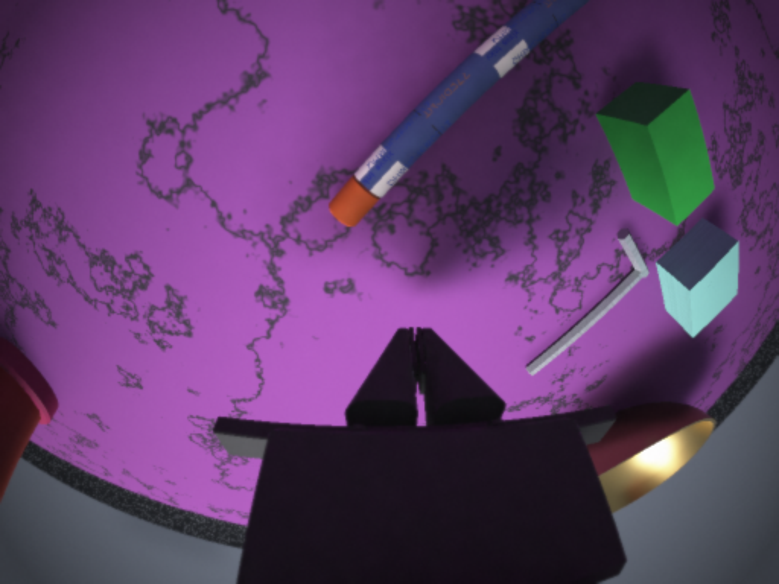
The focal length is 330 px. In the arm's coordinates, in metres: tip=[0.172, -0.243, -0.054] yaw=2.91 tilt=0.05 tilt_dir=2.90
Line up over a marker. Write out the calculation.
Marker: pixel (448, 105)
Spot straight below the gripper: (408, 305)
Error right in the image: about 0.008 m
Error up in the image: about 0.078 m
Image right, in the arm's axes = (cos(yaw), sin(yaw)) = (cos(2.91), sin(2.91)) = (-0.973, 0.230)
Image up, in the arm's axes = (-sin(yaw), cos(yaw)) = (-0.230, -0.973)
Move = error right * image right + error up * image up = 0.008 * (-0.973, 0.230) + 0.078 * (-0.230, -0.973) = (-0.026, -0.074) m
Goal = tip + move = (0.172, -0.243) + (-0.026, -0.074) = (0.146, -0.317) m
Length of the move = sqrt((-0.026)^2 + (-0.074)^2) = 0.078 m
Lined up before moving (within 0.02 m)? 0.078 >= 0.02, so no
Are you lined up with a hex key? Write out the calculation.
Hex key: pixel (598, 307)
Spot straight below the gripper: (408, 305)
Error right in the image: about 0.096 m
Error up in the image: about -0.004 m
Image right, in the arm's axes = (cos(yaw), sin(yaw)) = (cos(2.91), sin(2.91)) = (-0.973, 0.230)
Image up, in the arm's axes = (-sin(yaw), cos(yaw)) = (-0.230, -0.973)
Move = error right * image right + error up * image up = 0.096 * (-0.973, 0.230) + (-0.004) * (-0.230, -0.973) = (-0.092, 0.026) m
Goal = tip + move = (0.172, -0.243) + (-0.092, 0.026) = (0.080, -0.217) m
Length of the move = sqrt((-0.092)^2 + 0.026^2) = 0.096 m
Lined up (within 0.02 m)? 0.096 >= 0.02, so no
